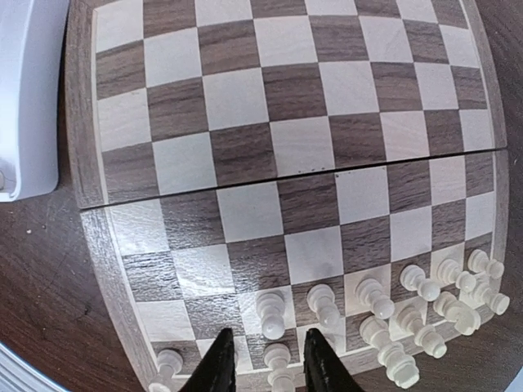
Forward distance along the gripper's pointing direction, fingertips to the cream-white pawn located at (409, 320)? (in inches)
1.6 inches
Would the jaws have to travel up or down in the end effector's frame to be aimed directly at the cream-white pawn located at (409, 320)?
down
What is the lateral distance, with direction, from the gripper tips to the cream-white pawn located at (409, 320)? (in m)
0.089 metres to the right
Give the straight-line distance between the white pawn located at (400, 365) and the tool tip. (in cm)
7.6 centimetres
